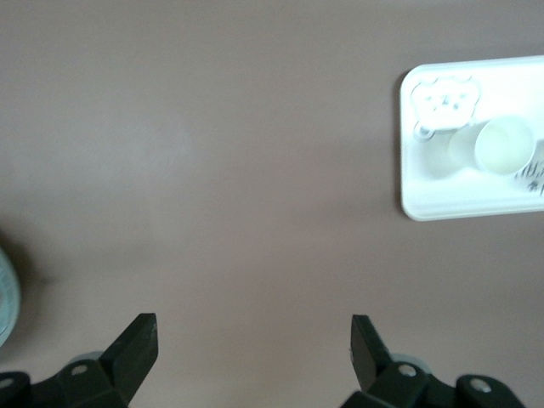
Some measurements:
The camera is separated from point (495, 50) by 18 in.
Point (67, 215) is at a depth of 19 in.
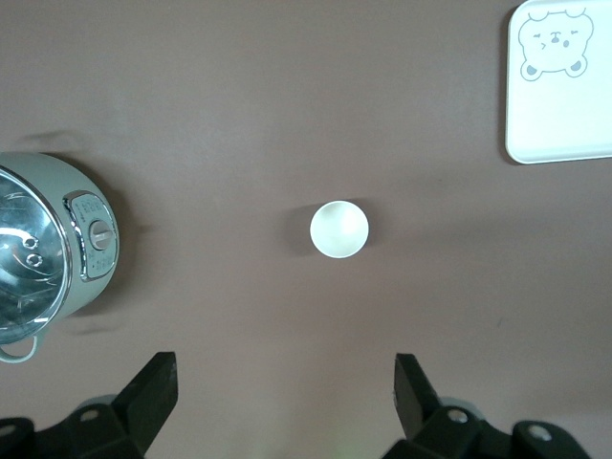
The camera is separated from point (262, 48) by 21 in.
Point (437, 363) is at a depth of 24 in.
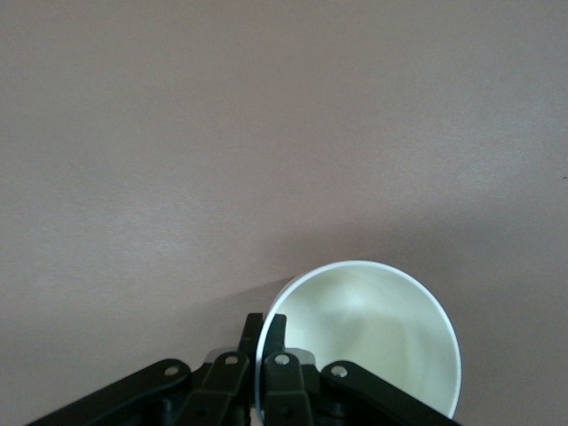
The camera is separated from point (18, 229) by 9 in.
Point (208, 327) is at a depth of 8 in.
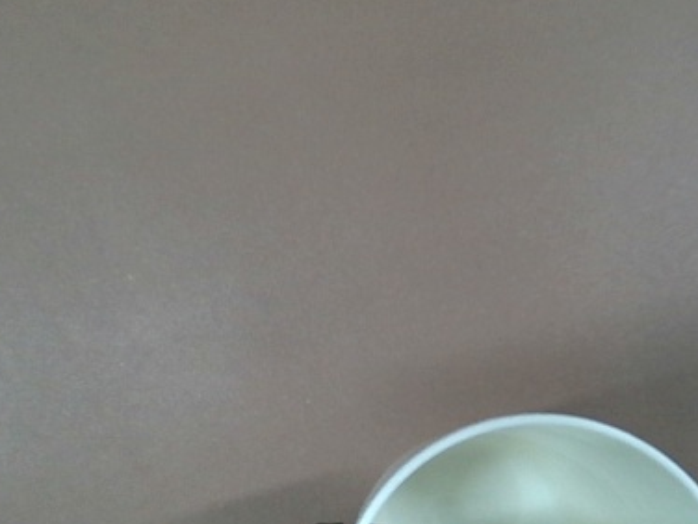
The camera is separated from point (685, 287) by 11 in.
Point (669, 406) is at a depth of 10 in.
